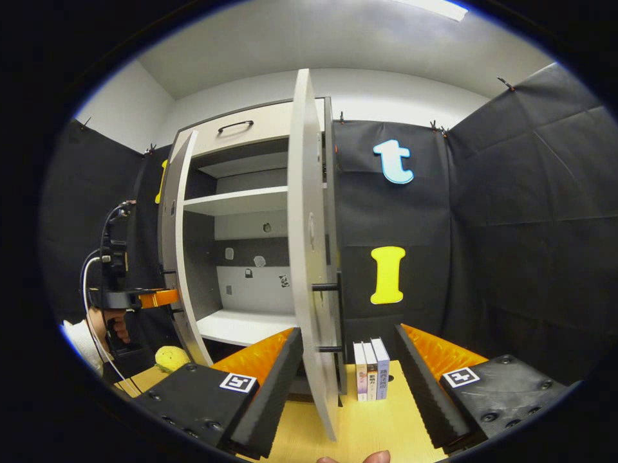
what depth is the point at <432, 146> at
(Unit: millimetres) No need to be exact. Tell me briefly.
930 millimeters from the camera.
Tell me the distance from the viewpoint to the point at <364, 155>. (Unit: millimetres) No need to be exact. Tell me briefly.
Approximately 954 millimeters.
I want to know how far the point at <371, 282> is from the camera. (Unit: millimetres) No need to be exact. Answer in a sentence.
I'd say 924 millimeters.
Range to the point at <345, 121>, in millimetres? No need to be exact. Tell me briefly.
Roughly 992 millimeters from the viewpoint.
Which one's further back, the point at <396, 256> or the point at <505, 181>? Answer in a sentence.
The point at <396, 256> is further away.
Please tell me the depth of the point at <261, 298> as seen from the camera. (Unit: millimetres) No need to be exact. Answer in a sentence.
Its depth is about 806 millimeters.
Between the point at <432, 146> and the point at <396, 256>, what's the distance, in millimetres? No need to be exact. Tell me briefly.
749 millimeters or so.
